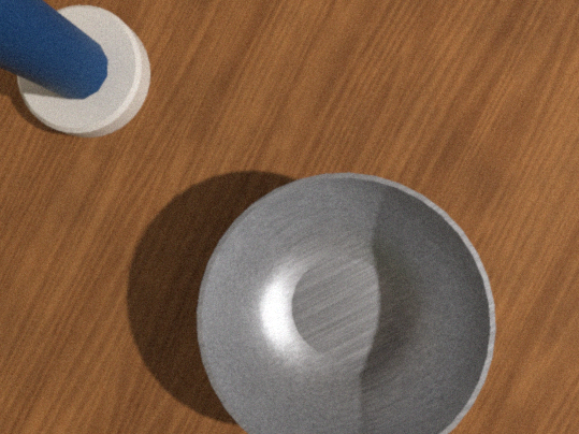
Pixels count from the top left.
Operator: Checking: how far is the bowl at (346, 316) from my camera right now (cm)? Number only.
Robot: 35.9
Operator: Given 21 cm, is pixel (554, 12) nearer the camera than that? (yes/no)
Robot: no
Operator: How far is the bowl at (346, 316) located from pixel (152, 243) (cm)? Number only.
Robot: 14.5
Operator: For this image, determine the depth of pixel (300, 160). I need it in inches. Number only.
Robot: 14.5
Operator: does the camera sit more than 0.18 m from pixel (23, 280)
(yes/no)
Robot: yes
